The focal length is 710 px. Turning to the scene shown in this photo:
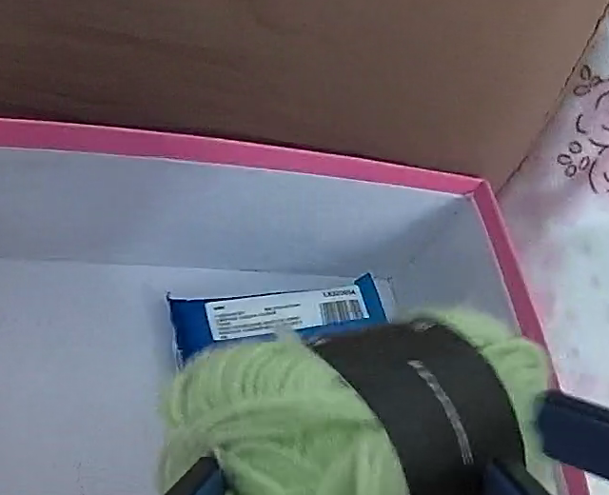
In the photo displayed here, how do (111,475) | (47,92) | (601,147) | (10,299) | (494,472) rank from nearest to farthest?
1. (494,472)
2. (47,92)
3. (111,475)
4. (10,299)
5. (601,147)

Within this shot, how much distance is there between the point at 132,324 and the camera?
36.1 cm

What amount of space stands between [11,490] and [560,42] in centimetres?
34.7

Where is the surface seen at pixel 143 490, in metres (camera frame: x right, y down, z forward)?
(-0.078, 0.114, 0.318)

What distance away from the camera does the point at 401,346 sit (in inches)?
5.99

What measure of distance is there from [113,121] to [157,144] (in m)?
0.023

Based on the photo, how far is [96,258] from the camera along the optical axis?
0.368 m

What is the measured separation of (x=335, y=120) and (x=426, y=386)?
8.16 inches

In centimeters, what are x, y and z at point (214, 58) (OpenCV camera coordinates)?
(-3.9, -8.2, 29.9)

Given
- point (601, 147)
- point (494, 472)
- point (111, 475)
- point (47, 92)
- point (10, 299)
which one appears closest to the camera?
point (494, 472)

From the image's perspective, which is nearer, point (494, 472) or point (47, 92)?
point (494, 472)

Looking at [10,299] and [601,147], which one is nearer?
[10,299]

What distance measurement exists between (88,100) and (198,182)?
6.6 centimetres

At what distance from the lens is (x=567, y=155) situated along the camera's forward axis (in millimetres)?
389

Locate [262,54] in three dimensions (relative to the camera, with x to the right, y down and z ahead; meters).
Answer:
(-0.019, -0.084, 0.303)

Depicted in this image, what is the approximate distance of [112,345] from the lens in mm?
351

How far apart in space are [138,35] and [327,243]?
0.162 m

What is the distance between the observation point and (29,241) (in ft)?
1.133

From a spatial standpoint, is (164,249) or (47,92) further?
(164,249)

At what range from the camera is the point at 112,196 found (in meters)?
0.328

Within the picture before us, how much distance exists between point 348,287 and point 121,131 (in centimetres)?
16.3

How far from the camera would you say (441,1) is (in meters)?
0.303

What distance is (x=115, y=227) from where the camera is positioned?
1.138 ft
